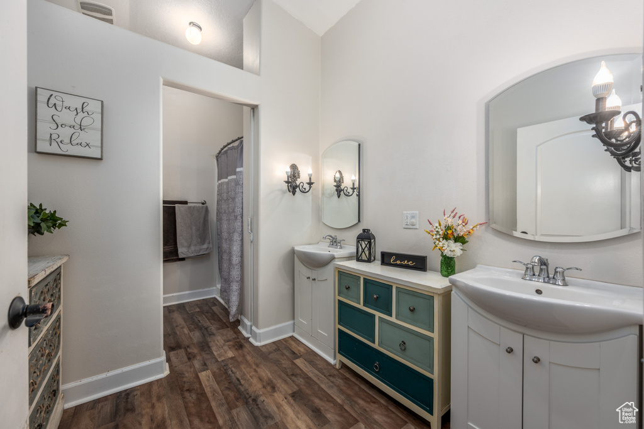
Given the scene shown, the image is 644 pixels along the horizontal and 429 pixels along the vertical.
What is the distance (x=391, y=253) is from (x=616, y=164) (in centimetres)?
116

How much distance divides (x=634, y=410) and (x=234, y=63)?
3.92 m

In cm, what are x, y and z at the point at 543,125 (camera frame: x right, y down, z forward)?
(112, -45, 134)

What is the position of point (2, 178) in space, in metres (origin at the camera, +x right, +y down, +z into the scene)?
(-0.66, -0.07, 0.55)

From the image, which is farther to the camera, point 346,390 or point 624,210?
point 346,390

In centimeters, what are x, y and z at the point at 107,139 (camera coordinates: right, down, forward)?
(-136, -48, 168)

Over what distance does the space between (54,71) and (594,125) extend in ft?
9.33

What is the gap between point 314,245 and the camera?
2605 mm

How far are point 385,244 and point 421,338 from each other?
0.80m

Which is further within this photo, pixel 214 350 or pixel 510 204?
pixel 214 350

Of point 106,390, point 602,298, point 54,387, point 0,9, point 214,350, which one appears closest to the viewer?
point 0,9

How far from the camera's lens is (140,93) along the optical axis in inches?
70.1

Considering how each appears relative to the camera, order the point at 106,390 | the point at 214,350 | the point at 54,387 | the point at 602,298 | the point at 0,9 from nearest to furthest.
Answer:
the point at 0,9, the point at 602,298, the point at 54,387, the point at 106,390, the point at 214,350

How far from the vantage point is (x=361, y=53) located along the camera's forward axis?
2.28m

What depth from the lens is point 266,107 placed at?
236 cm

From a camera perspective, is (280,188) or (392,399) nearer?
(392,399)

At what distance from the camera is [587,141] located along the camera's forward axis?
1.21m

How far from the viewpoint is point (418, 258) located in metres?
1.71

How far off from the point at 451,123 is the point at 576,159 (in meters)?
0.66

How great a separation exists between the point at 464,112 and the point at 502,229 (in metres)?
0.74

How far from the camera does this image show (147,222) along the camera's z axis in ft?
5.97

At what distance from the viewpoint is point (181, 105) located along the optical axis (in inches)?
131

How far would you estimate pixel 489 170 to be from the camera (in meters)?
1.51
